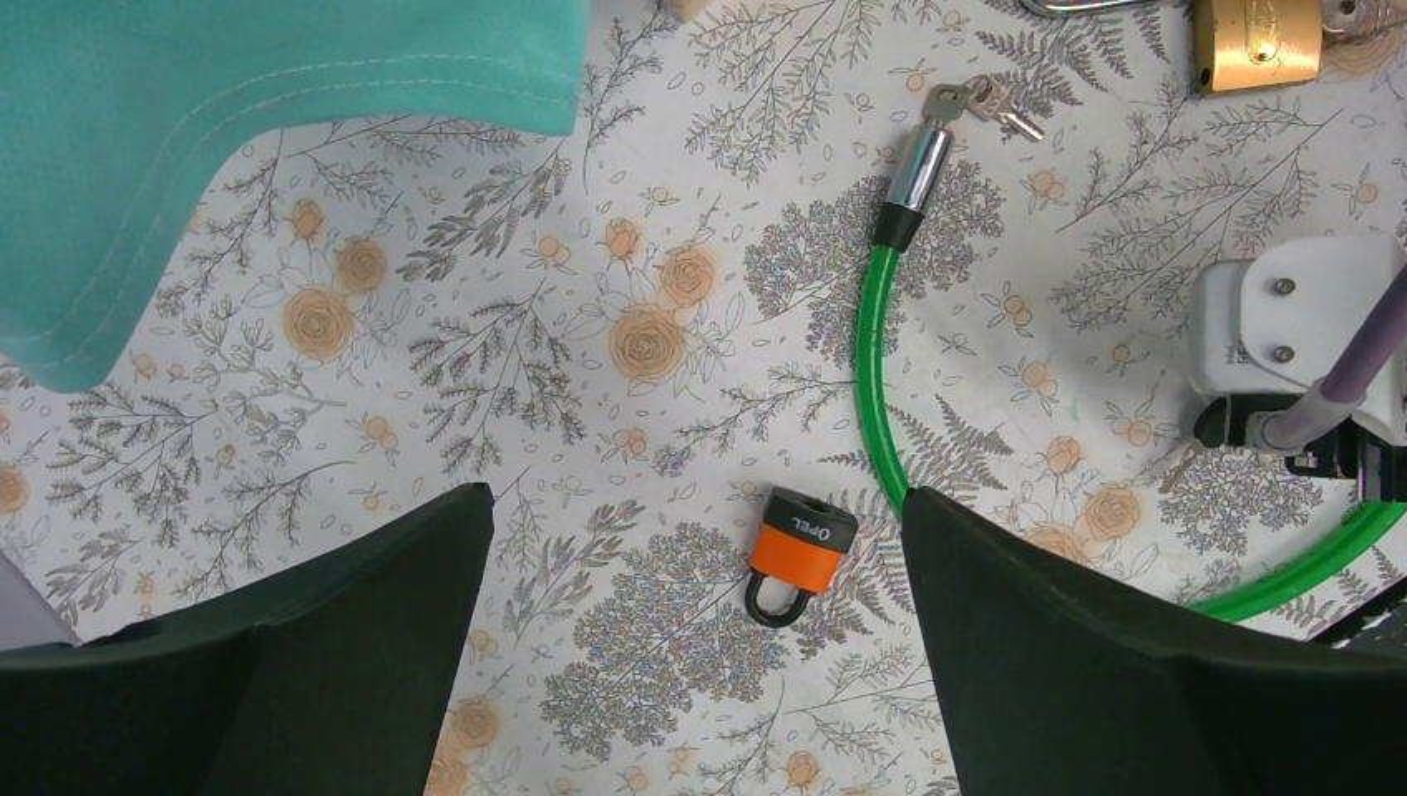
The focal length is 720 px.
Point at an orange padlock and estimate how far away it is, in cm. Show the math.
Location: (808, 526)
Endpoints: (754, 548), (831, 577)
Span in the image = √((831 - 754)² + (577 - 548)²) = 82 px
Actual span ≈ 4.2 cm
Distance = focal length · actual span / span in the image = 720 · 4.2 / 82 = 36.9 cm
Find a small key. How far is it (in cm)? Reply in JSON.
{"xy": [989, 95], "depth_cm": 34.6}
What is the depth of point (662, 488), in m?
0.382
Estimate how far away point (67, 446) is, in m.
0.409
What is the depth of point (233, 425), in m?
0.399
